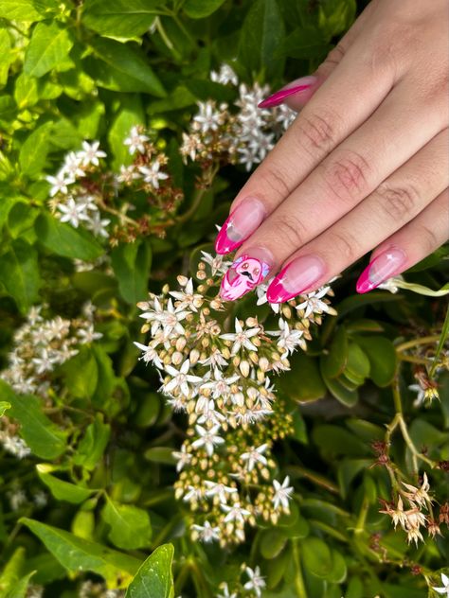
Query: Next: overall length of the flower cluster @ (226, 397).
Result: around 3.5 inches
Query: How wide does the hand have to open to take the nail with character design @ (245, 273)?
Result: around 0.4 inches
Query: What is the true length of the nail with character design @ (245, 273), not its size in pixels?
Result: around 0.7 inches
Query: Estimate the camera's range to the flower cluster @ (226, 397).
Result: around 11.2 inches
